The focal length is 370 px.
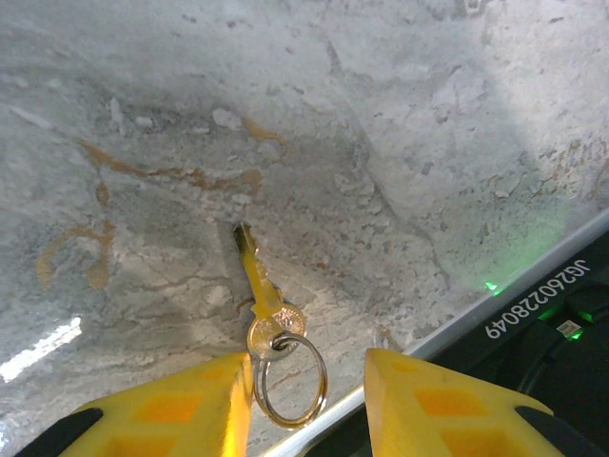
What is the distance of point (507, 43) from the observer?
9.3cm

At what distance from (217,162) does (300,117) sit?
0.021 m

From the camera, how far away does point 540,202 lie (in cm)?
11.6

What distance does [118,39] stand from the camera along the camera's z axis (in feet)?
0.218

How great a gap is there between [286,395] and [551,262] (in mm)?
101

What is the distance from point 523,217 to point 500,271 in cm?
1.9

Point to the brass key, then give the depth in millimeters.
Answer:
(255,278), 89 millimeters

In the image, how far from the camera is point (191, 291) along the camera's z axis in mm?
87

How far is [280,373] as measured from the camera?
104 mm

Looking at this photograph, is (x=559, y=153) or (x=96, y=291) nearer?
(x=96, y=291)

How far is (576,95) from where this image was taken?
0.106 meters

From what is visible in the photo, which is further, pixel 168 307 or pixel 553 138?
pixel 553 138

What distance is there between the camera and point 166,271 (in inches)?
3.29

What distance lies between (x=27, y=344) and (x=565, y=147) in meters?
0.151

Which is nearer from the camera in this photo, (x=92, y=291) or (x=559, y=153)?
(x=92, y=291)

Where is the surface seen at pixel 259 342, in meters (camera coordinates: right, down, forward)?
(-0.012, 0.029, 0.095)

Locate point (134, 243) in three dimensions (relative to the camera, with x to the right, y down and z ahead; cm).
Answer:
(-3.7, 0.3, 7.9)

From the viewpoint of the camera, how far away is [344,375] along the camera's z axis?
0.113 m
